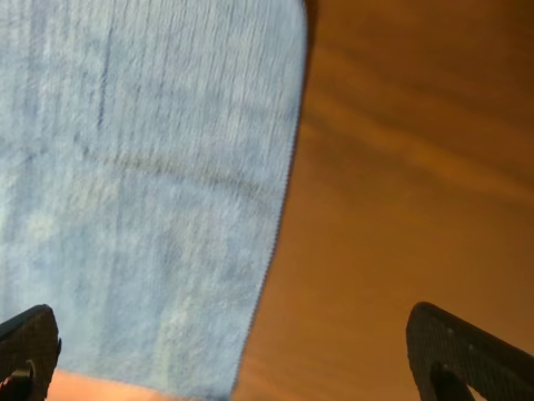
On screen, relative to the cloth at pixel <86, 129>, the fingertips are lower.
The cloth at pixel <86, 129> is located 7.4 in from the end effector's fingertips.
